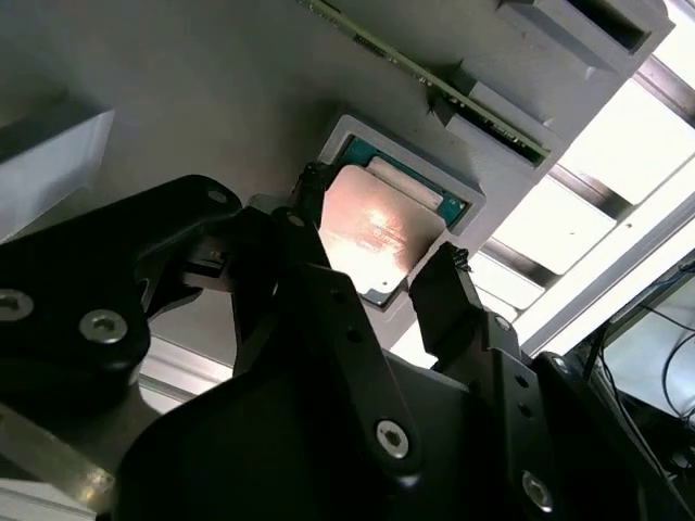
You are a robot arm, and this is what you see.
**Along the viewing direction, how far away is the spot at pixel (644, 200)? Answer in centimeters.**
Around 16.7 centimeters.

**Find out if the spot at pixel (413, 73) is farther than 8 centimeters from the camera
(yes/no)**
yes

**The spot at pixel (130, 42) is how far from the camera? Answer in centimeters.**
Roughly 13.4 centimeters.

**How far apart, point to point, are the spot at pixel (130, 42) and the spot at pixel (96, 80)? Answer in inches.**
I'd say 0.7 inches.

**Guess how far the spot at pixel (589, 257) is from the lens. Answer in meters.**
It's roughly 0.182 meters from the lens.

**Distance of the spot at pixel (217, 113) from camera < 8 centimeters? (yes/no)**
no

